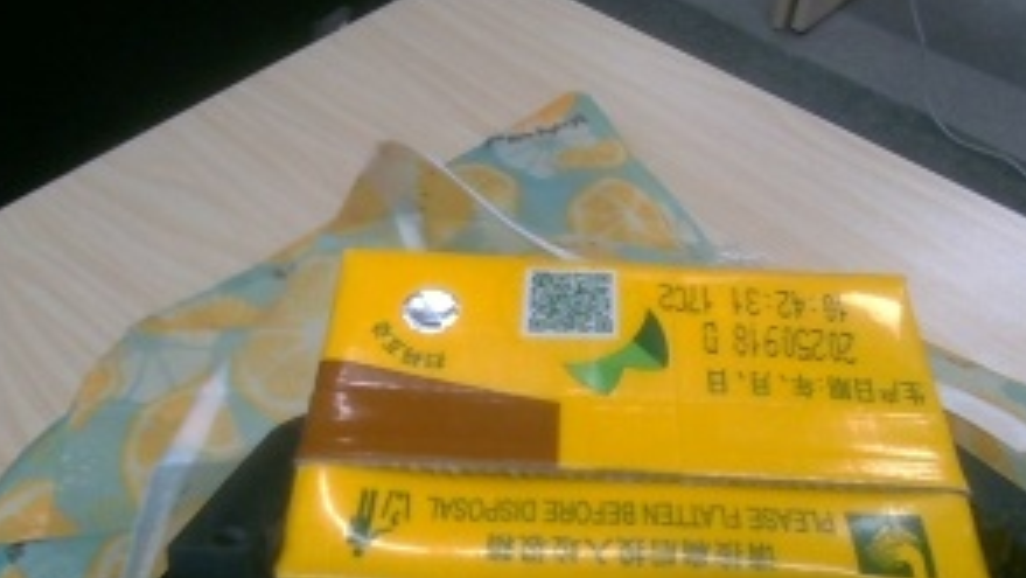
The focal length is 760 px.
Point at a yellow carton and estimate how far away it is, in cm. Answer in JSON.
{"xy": [632, 551], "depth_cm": 6.5}
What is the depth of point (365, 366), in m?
0.073
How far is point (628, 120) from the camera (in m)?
0.349
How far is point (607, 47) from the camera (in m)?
0.379
